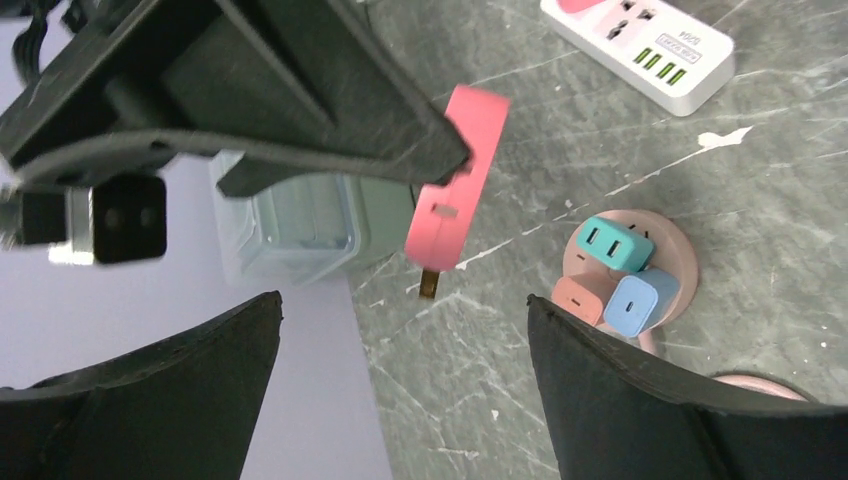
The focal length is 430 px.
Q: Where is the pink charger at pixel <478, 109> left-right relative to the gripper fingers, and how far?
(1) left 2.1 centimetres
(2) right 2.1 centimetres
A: 2
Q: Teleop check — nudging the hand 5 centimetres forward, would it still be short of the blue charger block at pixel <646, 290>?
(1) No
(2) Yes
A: 2
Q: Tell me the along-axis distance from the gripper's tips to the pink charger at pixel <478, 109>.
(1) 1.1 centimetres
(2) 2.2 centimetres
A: 2
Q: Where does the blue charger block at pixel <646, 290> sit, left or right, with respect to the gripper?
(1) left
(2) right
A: 2
